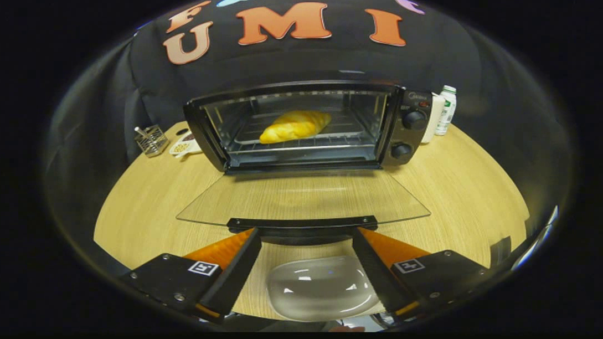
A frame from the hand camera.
### Give me the depth of the surface at [291, 57]. Give it in inches.
around 24.2 inches

### What depth does the camera see the surface at [277, 204] at, in inches?
around 11.8 inches

### Which is nearer to the camera, would you say: the surface at [318, 175] or the surface at [240, 206]?
the surface at [240, 206]

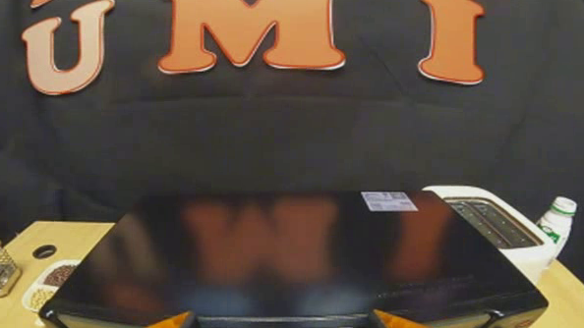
### Give me the depth of the surface at [54, 202]. Give it in inches.
around 30.6 inches

### What depth does the camera see the surface at [412, 125] at, in inches?
around 27.1 inches

### Which is nearer to the camera, would you say: the surface at [390, 233] or the surface at [538, 137]?
the surface at [390, 233]

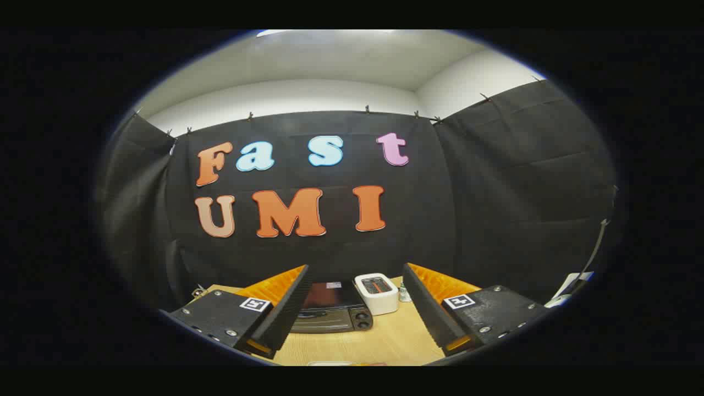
### Give me the depth of the surface at [359, 83]. Give it in inches.
around 74.4 inches

### What depth does the camera see the surface at [359, 186] at, in inches?
around 38.0 inches

### Which is nearer to the camera, would you say: the surface at [286, 221] or the surface at [455, 232]?
the surface at [286, 221]

